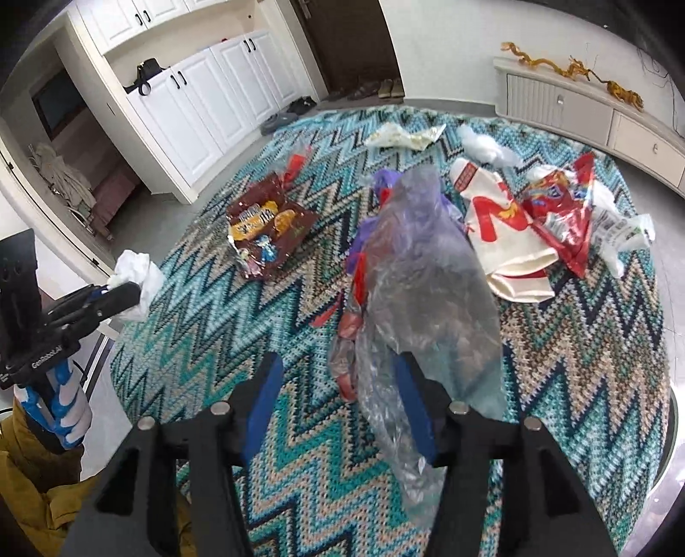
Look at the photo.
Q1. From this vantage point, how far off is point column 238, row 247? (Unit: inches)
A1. 10.0 inches

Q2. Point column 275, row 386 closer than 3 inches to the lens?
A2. No

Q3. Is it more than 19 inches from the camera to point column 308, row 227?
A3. No

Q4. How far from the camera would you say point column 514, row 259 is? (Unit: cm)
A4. 13.8 centimetres

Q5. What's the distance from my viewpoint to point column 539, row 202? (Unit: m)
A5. 0.130 metres

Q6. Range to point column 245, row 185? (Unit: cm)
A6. 35.1 centimetres

